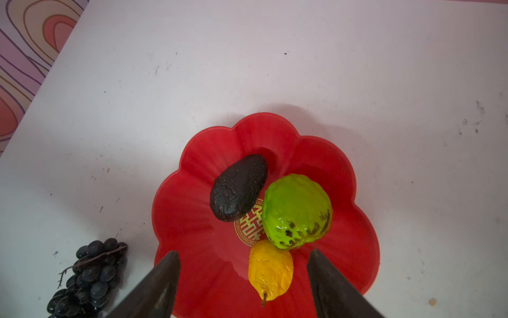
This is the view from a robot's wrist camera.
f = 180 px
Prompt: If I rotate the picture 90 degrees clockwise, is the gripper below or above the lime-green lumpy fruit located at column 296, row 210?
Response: above

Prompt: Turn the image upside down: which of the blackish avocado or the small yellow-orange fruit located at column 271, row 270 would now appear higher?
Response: the small yellow-orange fruit

